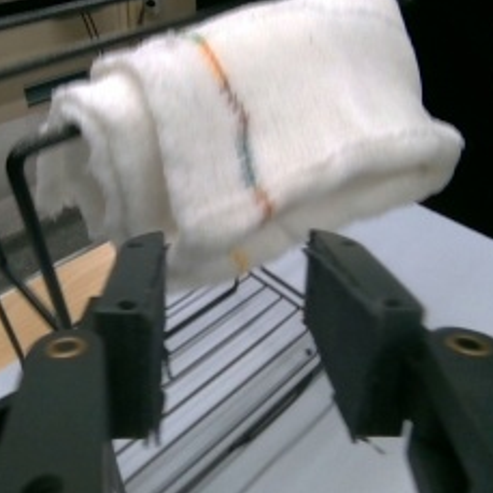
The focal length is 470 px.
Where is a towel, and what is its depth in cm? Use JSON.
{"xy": [265, 136], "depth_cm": 13.5}
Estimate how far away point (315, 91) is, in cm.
14.1
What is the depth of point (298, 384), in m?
0.356
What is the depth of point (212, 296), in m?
0.428
